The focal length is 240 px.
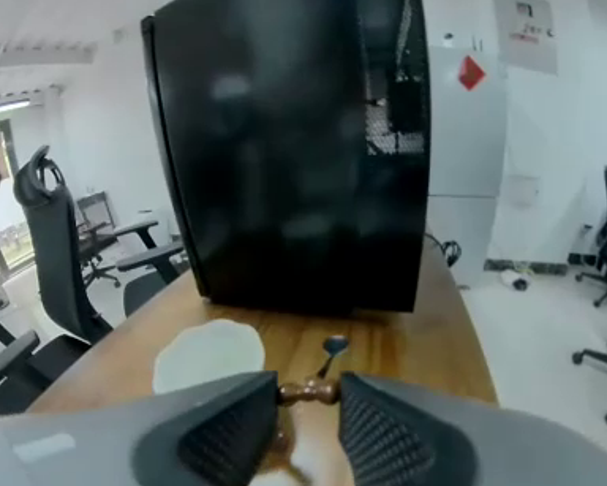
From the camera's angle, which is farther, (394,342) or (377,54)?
(394,342)

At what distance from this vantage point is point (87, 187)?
3147 mm

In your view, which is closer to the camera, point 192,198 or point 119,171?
point 192,198

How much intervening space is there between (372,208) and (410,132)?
0.094 m

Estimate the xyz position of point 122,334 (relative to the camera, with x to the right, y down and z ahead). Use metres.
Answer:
(-0.323, 0.157, 0.345)

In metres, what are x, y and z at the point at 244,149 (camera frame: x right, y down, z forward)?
(-0.073, -0.116, 0.284)

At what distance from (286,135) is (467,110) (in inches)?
53.38

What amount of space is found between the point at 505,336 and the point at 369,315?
51.73 inches

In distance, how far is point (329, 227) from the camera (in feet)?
0.973

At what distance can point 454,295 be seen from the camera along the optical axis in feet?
1.218

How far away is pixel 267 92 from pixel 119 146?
3568 mm

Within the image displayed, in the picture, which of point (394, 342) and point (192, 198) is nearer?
point (394, 342)

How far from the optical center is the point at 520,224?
1.427m

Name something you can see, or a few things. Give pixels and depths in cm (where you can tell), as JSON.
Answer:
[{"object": "slim spoon", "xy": [335, 341]}, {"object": "cabinet", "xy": [286, 117], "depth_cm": 25.6}]

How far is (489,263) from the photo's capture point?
1606 mm

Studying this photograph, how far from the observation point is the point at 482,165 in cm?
116.6

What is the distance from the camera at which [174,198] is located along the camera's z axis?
34.6 centimetres

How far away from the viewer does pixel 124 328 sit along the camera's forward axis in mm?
360
